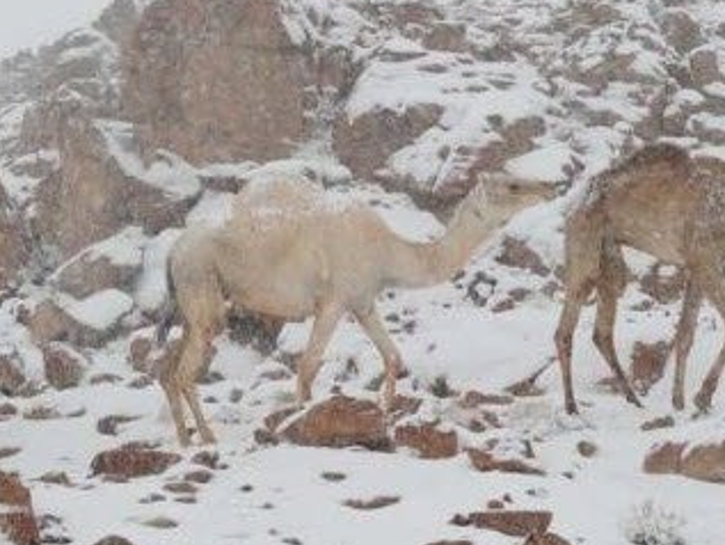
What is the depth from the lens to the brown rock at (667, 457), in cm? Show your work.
Opposite edges: (644, 457), (683, 457)
True size across the line of sight ≈ 30.3 cm
Apparent size = 683 − 644 = 39 px
Focal length ≈ 1300 px
Depth = focal length × true size / apparent size = 1300 × 30.3 / 39 = 1010.0 cm
